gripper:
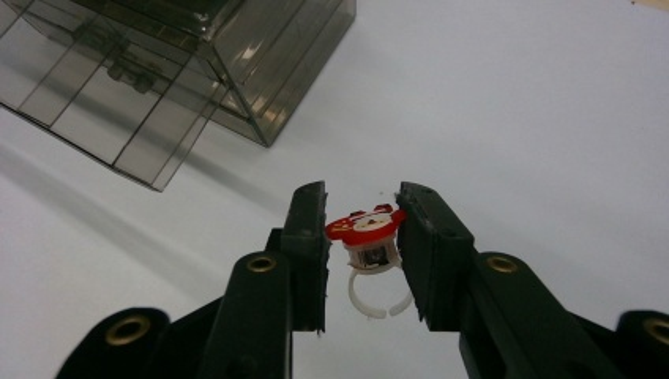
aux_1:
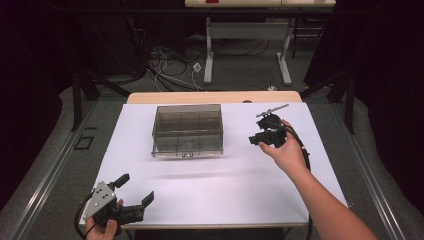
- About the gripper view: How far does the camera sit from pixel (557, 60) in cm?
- 24.5 cm
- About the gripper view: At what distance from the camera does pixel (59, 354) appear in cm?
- 20.8 cm
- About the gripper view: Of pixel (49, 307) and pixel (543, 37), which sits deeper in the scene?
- Pixel (543, 37)
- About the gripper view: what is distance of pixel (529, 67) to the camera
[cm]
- 24.5 cm
